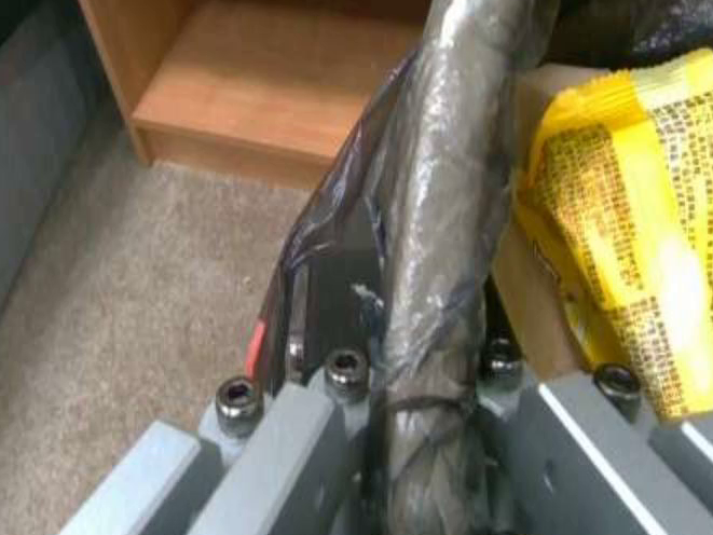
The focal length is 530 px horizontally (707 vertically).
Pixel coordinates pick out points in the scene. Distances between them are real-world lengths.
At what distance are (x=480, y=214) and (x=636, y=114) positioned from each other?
0.276 feet

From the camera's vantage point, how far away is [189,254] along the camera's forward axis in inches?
23.91

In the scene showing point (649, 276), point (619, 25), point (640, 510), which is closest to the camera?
point (640, 510)

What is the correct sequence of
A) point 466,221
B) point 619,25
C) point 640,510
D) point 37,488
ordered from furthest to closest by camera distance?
1. point 37,488
2. point 619,25
3. point 466,221
4. point 640,510

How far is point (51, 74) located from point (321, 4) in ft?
1.131

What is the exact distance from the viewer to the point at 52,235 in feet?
2.053

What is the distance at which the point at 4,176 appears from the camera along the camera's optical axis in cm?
54.9

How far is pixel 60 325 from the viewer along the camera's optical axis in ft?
1.873

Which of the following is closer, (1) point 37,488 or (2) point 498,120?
(2) point 498,120

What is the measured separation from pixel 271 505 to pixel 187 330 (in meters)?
0.524

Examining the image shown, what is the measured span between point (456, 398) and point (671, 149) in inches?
4.04

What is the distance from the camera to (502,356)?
10.5 centimetres

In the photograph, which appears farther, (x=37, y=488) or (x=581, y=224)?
(x=37, y=488)

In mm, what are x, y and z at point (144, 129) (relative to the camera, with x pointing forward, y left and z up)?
(641, 266, 128)

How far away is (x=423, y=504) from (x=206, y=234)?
564mm

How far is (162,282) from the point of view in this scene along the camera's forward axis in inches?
23.29

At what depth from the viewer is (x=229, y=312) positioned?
1.872ft

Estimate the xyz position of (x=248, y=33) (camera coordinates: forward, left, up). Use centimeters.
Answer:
(67.5, 14.1, 22.7)

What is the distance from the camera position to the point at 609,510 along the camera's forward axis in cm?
7.4

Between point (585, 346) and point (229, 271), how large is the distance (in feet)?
1.564

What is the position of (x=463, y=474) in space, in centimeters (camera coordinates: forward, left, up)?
(9.5, -1.8, -2.7)

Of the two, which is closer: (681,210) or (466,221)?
(466,221)

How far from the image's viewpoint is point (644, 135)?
0.157 metres
